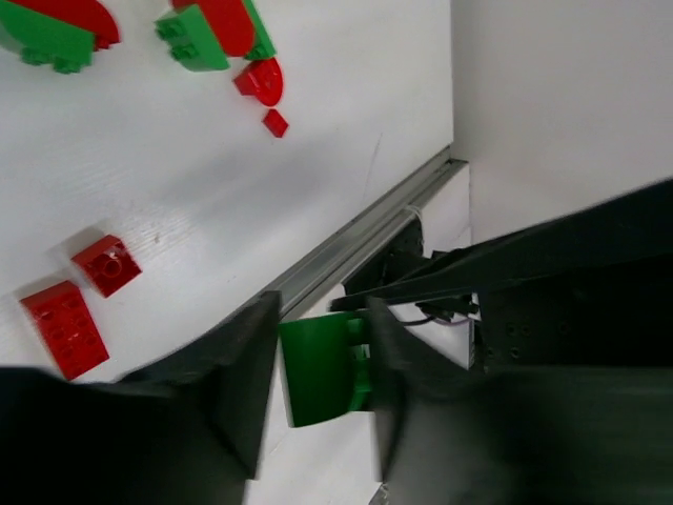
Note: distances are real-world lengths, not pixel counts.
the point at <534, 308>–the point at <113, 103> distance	11.6 inches.
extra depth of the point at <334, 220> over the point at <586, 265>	15.0 inches.
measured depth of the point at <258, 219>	16.3 inches.
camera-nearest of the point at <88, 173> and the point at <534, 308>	The point at <534, 308>.
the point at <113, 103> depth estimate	11.3 inches.
